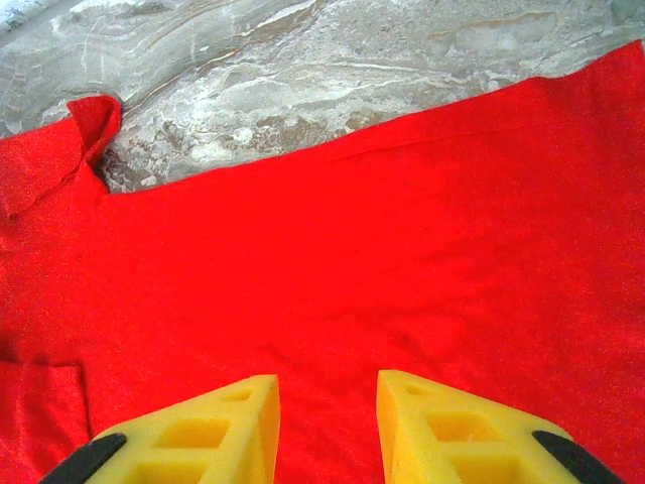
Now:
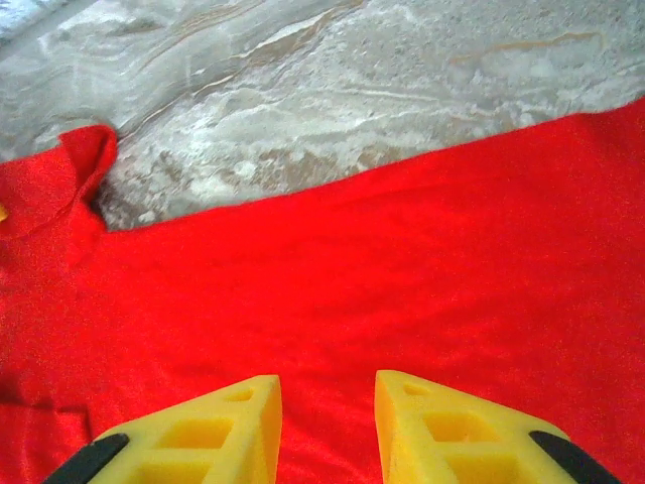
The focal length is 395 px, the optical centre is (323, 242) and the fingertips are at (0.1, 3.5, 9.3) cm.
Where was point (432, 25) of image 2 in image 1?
[414, 6]
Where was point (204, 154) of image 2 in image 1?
[205, 123]
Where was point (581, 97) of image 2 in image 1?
[539, 66]
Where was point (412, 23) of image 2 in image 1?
[397, 5]
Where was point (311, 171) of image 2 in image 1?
[304, 135]
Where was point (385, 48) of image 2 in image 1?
[372, 27]
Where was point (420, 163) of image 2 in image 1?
[401, 124]
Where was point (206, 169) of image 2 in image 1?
[206, 136]
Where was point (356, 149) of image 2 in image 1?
[344, 115]
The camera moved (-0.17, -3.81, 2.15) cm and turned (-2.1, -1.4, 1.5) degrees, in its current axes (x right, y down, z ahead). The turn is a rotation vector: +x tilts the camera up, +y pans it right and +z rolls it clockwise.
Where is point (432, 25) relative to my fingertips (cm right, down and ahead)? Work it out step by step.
In image 1: (414, 6)
Lens distortion: small
Without the rotation = (414, 6) rotated by (2.1, 1.4, -1.5) degrees = (420, -18)
Disparity in y = -18 - 25 = -43 px
Pixels from centre = -18 - 242 = -260 px
Depth = (focal length · move down - pixels from centre · move ahead) / disparity = (395 · (-3.81) - (-260) · 2.15) / (-43) = (-1504.95 - (-559)) / (-43) = -945.95 / (-43) = 22.0 cm
Right of the camera ≈ 6.1 cm
Down from the camera ≈ -12.3 cm
Offset = (right, down, depth) - fingertips = (6.1, -12.3, 22.0) - (0.1, 3.5, 9.3) = (6.0, -15.8, 12.7) cm
Would closing now pinch that exact spot? no
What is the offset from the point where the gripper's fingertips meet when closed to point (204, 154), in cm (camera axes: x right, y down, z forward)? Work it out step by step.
In image 1: (205, 123)
Lens distortion: small
Without the rotation = (205, 123) rotated by (2.1, 1.4, -1.5) degrees = (211, 111)
Disparity in y = 111 - 154 = -43 px
Pixels from centre = 111 - 242 = -131 px
Depth = (focal length · move down - pixels from centre · move ahead) / disparity = (395 · (-3.81) - (-131) · 2.15) / (-43) = (-1504.95 - (-281.65)) / (-43) = -1223.3 / (-43) = 28.4 cm
Right of the camera = (x - centre x) · depth / focal length = (204 - 323) · 28.4 / 395 = -8.6 cm
Down from the camera = (y - centre y) · depth / focal length = (154 - 242) · 28.4 / 395 = -6.3 cm
Offset = (right, down, depth) - fingertips = (-8.6, -6.3, 28.4) - (0.1, 3.5, 9.3) = (-8.7, -9.8, 19.1) cm
Would closing now pinch that exact spot? no
